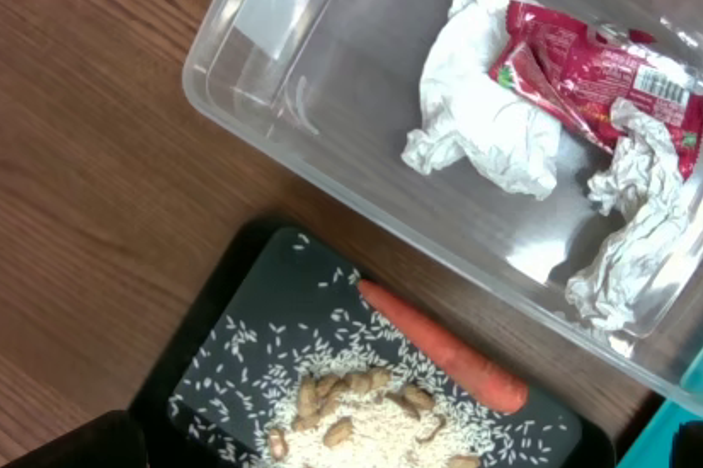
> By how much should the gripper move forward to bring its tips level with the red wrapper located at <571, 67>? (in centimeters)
About 25.2 cm.
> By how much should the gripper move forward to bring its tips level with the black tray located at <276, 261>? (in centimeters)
About 26.0 cm.
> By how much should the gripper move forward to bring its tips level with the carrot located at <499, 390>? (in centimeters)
About 19.9 cm.
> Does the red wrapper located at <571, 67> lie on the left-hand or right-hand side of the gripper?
Going by the photo, right.
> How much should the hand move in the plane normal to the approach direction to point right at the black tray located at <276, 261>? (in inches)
It's 3.5 in to the left and 4.0 in down.
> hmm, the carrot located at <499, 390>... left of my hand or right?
Confirmed: right.
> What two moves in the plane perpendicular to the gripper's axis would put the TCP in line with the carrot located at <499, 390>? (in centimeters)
Aligning the claw with the carrot located at <499, 390> in the tool frame takes 5.7 cm to the right and 15.9 cm down.
